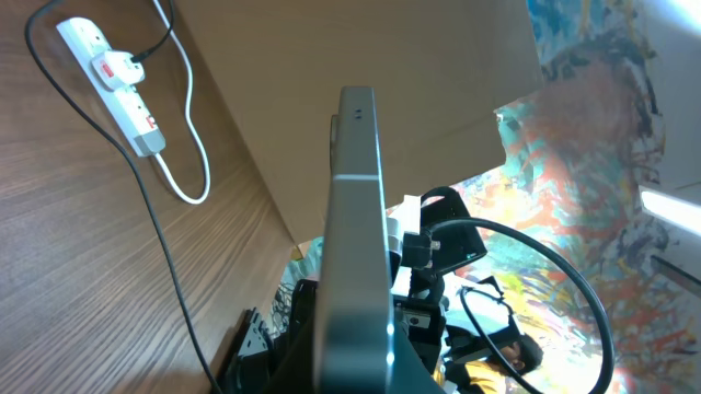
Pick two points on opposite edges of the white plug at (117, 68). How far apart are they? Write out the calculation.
True size ≈ 4.6 cm
Edges: (100, 77), (131, 61)
Apparent size = √((131 - 100)² + (77 - 61)²) = 35 px
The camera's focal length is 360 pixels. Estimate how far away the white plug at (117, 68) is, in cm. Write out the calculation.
Distance from the camera = focal length × true size / apparent size = 360 × 4.6 / 35 = 47.3 cm
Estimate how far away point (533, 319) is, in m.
2.828
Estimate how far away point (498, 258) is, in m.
2.663
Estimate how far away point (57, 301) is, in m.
0.354
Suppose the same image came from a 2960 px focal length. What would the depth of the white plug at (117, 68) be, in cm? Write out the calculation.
Distance from the camera = focal length × true size / apparent size = 2960 × 4.6 / 35 = 389.0 cm
